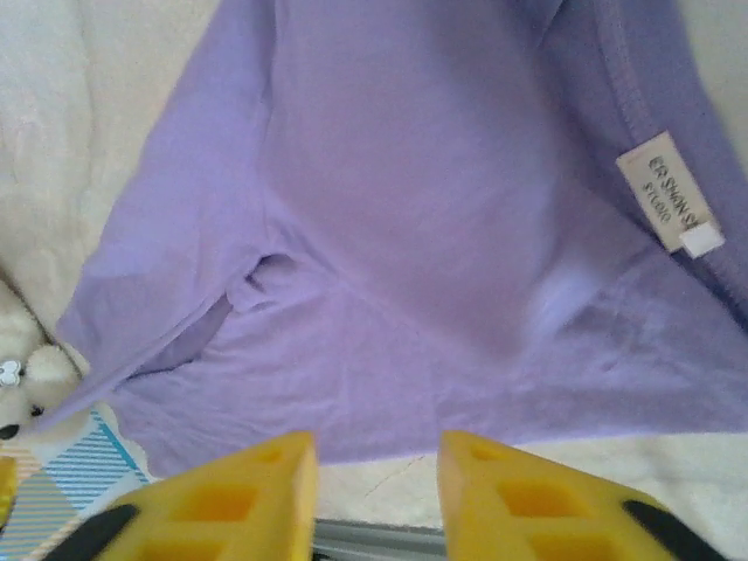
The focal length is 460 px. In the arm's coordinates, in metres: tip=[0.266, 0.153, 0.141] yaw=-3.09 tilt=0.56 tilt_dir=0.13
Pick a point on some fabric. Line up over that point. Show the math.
Fabric: at (390, 181)
Spot straight below the gripper: (529, 252)
Error right in the image ≈ -0.058 m
Error up in the image ≈ 0.021 m
Image right, in the arm's axes = (cos(yaw), sin(yaw)) = (cos(-3.09), sin(-3.09)) = (-0.999, -0.052)
Image up, in the arm's axes = (-sin(yaw), cos(yaw)) = (0.052, -0.999)
Move = error right × image right + error up × image up = -0.058 × (-0.999, -0.052) + 0.021 × (0.052, -0.999) = (0.059, -0.018) m
Goal = tip + move = (0.266, 0.153) + (0.059, -0.018) = (0.325, 0.135) m
Length of the move = √(0.059² + (-0.018)²) = 0.062 m
Lined up before moving (within 0.02 m)? 0.062 ≥ 0.02, so no
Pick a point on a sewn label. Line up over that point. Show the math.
Sewn label: at (666, 189)
Spot straight below the gripper: (529, 252)
Error right in the image ≈ 0.039 m
Error up in the image ≈ 0.026 m
Image right, in the arm's axes = (cos(yaw), sin(yaw)) = (cos(-3.09), sin(-3.09)) = (-0.999, -0.052)
Image up, in the arm's axes = (-sin(yaw), cos(yaw)) = (0.052, -0.999)
Move = error right × image right + error up × image up = 0.039 × (-0.999, -0.052) + 0.026 × (0.052, -0.999) = (-0.038, -0.028) m
Goal = tip + move = (0.266, 0.153) + (-0.038, -0.028) = (0.228, 0.125) m
Length of the move = √((-0.038)² + (-0.028)²) = 0.047 m
Lined up before moving (within 0.02 m)? 0.047 ≥ 0.02, so no
